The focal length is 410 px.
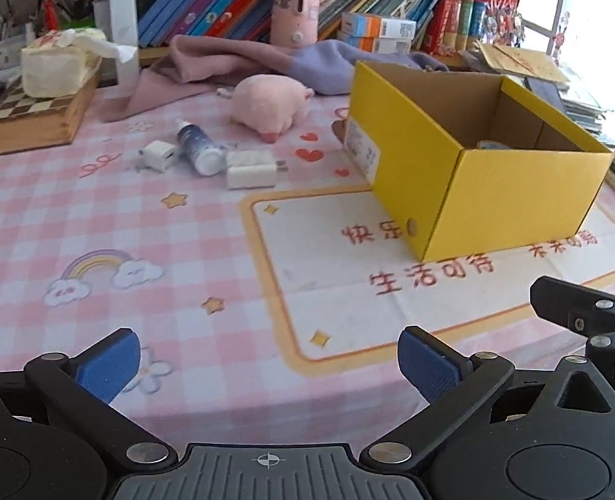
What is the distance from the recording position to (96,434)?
0.202 feet

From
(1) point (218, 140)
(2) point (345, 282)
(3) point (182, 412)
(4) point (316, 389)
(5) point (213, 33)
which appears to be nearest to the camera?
(3) point (182, 412)

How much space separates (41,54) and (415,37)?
72.9cm

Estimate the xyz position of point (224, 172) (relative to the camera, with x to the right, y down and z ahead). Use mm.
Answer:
(-92, -85, 448)

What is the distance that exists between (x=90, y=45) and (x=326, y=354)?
47.4 cm

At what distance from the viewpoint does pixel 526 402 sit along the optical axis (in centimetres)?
8.4

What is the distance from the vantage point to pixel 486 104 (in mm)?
524

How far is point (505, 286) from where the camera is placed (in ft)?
1.188

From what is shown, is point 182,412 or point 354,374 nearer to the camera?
point 182,412

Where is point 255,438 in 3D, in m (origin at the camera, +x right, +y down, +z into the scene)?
(-0.034, 0.133, 0.268)

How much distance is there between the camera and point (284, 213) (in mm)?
403

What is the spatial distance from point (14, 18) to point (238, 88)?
644 millimetres

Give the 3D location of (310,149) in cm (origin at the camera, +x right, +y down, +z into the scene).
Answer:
(0.5, -12.6, 50.9)

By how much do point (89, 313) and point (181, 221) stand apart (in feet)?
0.429

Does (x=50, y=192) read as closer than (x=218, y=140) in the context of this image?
Yes

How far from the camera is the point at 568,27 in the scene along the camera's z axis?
0.752 meters

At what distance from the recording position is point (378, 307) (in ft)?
1.074

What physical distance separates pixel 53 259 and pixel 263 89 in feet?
1.025

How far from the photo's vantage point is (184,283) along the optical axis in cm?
32.2

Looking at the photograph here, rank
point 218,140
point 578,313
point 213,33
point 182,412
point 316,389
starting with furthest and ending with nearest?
point 213,33 → point 218,140 → point 316,389 → point 182,412 → point 578,313

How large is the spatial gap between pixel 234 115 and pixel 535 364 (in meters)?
0.453

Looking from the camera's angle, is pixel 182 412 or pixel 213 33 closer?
pixel 182 412

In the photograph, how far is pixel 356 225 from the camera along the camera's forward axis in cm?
40.2
